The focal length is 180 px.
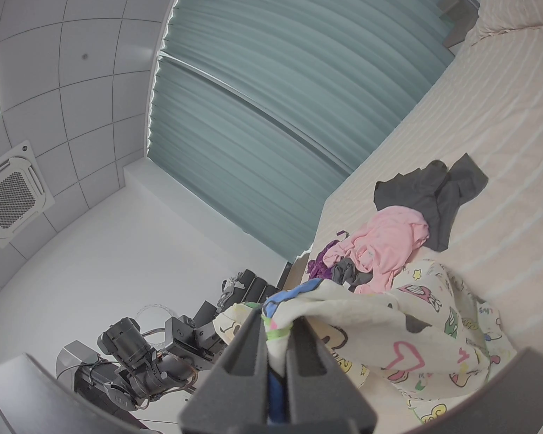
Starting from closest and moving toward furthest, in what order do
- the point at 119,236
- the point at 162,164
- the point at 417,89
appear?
the point at 417,89 → the point at 119,236 → the point at 162,164

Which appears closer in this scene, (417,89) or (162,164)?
(417,89)

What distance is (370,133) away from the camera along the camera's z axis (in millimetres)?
1313

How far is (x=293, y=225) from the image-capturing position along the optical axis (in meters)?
2.27

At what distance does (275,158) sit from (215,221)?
1.25 m

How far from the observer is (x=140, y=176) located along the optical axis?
2285mm

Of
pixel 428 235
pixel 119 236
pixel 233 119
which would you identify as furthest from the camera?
pixel 119 236

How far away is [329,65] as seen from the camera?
43.93 inches

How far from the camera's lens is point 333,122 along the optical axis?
138.4cm

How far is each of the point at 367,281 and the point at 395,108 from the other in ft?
4.63

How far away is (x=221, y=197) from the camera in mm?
2421

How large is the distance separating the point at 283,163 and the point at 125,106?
2.07m

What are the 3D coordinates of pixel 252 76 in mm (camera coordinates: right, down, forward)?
(-168, -1257, 1365)

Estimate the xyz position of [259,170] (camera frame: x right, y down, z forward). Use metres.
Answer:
(-0.138, -0.510, 1.971)

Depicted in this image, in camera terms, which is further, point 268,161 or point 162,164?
point 162,164

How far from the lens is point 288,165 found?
5.904 ft

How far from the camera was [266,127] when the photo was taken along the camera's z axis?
5.333 ft

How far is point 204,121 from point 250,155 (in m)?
0.67

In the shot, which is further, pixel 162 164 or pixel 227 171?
pixel 162 164

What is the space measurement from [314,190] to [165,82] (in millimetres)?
2189

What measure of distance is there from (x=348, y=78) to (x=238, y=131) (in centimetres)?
115.8

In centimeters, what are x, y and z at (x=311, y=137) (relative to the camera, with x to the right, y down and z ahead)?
(35.6, -70.2, 150.1)

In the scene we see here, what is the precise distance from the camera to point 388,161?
836mm
